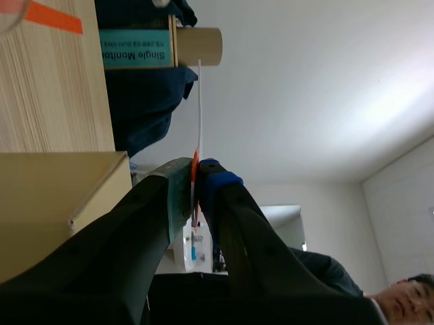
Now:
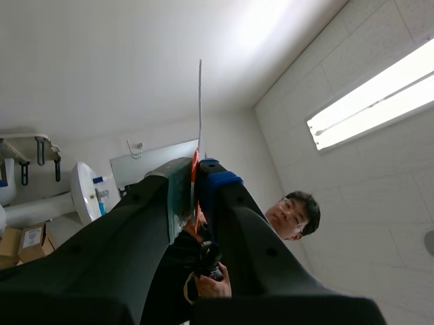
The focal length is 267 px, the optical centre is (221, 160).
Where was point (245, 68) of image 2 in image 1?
[362, 144]
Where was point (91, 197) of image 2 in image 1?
[187, 239]
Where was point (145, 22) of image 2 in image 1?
[279, 96]
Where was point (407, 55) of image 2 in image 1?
out of view
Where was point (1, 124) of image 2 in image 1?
[138, 162]
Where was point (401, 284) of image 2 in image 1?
out of view
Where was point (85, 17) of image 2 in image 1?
[231, 90]
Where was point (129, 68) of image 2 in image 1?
[252, 132]
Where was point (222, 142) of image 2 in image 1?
[322, 213]
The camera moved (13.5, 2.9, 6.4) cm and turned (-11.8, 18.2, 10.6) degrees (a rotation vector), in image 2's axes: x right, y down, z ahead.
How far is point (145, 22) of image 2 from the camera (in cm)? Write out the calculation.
Match in image 1: (279, 96)
Lens distortion: small
Without the rotation = (279, 96) rotated by (11.8, -18.2, -10.6) degrees = (176, 33)
Parallax in x = 176 − 145 = 31 px
Pixels from centre = 176 − 221 = -45 px
Depth = (focal length × move right − pixels from centre × move ahead) ÷ parallax = (267 × 13.5 − (-45) × 6.4) ÷ 31 = (3604.5 − (-288)) ÷ 31 = 3892.5 ÷ 31 = 125.6 cm
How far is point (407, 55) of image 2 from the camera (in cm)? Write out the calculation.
Match in image 1: out of view, so can't triangulate
Estimated depth ≈ 131.5 cm
